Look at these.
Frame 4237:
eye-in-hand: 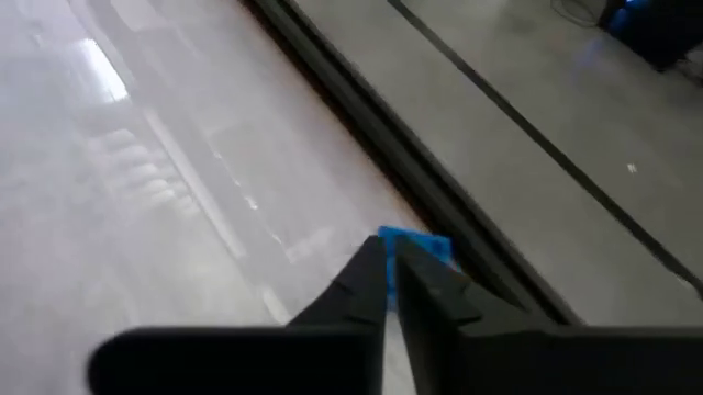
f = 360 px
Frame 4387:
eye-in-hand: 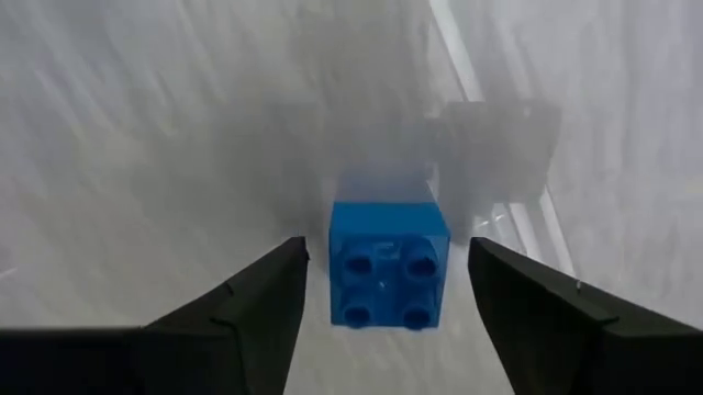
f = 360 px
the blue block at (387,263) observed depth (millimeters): 97
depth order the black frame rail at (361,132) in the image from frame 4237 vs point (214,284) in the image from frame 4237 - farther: black frame rail at (361,132) in the image from frame 4237
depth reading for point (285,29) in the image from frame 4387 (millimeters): 95
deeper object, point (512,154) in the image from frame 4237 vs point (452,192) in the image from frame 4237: point (512,154) in the image from frame 4237
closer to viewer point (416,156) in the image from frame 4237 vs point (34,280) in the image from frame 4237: point (34,280) in the image from frame 4237
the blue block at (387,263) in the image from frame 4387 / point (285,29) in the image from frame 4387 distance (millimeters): 68
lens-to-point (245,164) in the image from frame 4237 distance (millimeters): 183
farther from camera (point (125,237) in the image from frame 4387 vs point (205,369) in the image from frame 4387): point (125,237) in the image from frame 4387
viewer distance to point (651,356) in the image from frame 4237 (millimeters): 35
